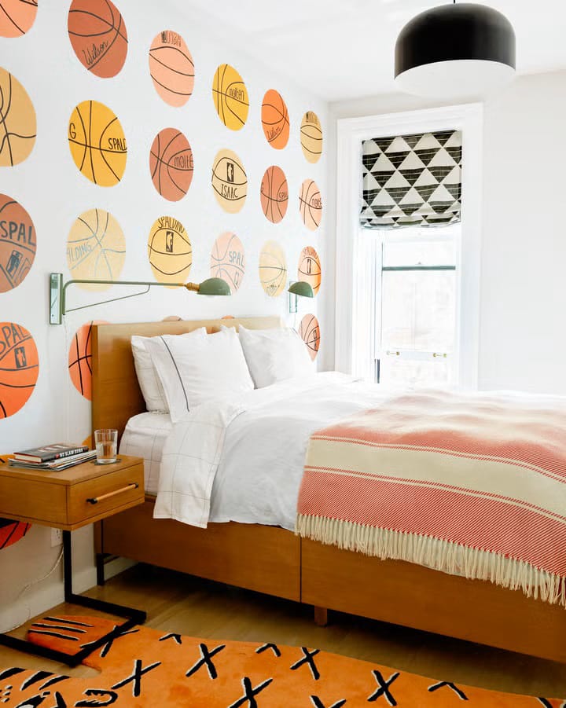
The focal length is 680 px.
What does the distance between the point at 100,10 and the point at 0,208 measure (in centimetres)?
104

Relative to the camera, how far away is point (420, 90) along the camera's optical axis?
2621 millimetres

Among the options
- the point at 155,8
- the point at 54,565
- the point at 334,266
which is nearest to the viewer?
the point at 54,565

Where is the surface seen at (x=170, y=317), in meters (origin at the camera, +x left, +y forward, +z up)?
(0.54, 3.27, 0.18)

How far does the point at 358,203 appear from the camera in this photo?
4.89m

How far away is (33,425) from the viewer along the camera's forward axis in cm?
255

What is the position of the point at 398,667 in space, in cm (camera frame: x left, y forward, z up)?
(-37, 219, -101)

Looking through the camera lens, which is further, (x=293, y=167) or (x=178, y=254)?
(x=293, y=167)

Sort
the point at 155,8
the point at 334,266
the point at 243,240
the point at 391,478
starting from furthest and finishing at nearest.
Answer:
the point at 334,266, the point at 243,240, the point at 155,8, the point at 391,478

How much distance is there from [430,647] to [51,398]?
65.4 inches

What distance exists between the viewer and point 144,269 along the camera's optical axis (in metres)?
3.11

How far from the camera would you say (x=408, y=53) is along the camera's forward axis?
2410 mm

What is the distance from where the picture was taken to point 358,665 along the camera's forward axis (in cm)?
218

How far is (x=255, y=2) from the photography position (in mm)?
3258

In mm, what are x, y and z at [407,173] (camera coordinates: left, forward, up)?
(-863, 4695, 1253)

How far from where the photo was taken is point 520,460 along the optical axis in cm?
208

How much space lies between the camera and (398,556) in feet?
7.14

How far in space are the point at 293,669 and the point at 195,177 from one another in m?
2.35

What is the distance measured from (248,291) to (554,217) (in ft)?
6.49

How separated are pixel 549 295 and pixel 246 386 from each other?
2219 millimetres

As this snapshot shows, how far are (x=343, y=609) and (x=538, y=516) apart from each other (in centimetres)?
76

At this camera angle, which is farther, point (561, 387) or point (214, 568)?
point (561, 387)
